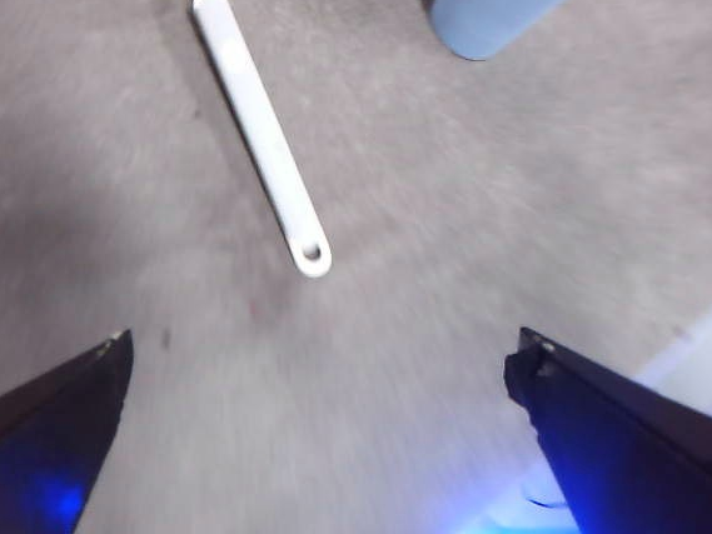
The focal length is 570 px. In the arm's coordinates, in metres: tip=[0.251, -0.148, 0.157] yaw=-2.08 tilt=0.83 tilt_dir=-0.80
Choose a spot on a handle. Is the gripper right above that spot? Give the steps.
Handle: pixel (305, 236)
Spot straight below the gripper: (231, 419)
Error right in the image ~ 0.030 m
Error up in the image ~ 0.089 m
Image right, in the arm's axes = (cos(yaw), sin(yaw)) = (cos(-2.08), sin(-2.08)) = (-0.487, -0.873)
Image up, in the arm's axes = (-sin(yaw), cos(yaw)) = (0.873, -0.487)
Move = error right * image right + error up * image up = 0.030 * (-0.487, -0.873) + 0.089 * (0.873, -0.487) = (0.063, -0.070) m
Goal = tip + move = (0.251, -0.148) + (0.063, -0.070) = (0.314, -0.218) m
Length of the move = sqrt(0.063**2 + (-0.070)**2) = 0.094 m
Lined up (within 0.02 m)? 0.094 >= 0.02, so no
